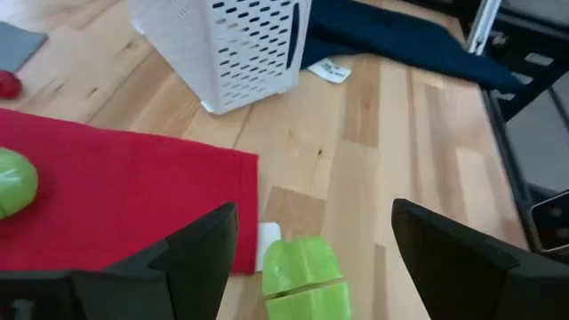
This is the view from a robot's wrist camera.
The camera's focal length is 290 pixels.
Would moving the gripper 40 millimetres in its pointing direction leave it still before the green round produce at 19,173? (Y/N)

Y

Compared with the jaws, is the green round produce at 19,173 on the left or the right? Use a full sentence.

From the hand's current position, the green round produce at 19,173 is to the left.

